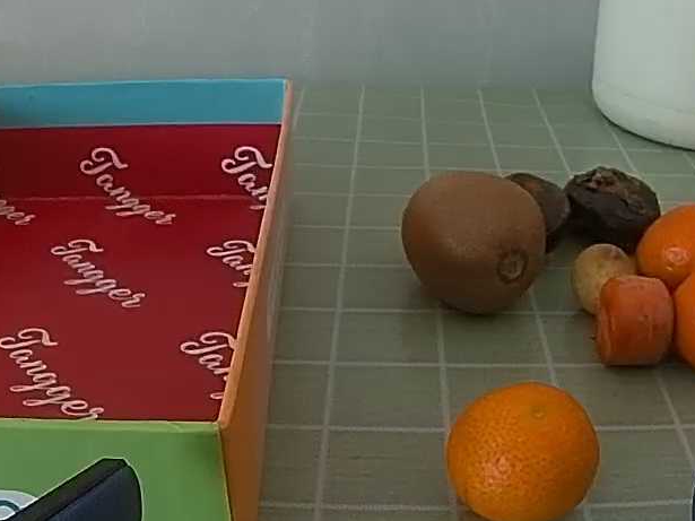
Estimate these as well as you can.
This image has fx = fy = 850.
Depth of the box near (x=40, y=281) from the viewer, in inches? 12.5 in.
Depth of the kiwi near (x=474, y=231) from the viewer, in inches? 11.6 in.
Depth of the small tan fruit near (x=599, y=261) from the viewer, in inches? 12.1 in.
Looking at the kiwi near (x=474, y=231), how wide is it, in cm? 5.1 cm.
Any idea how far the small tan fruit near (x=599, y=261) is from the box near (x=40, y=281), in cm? 21.9 cm.
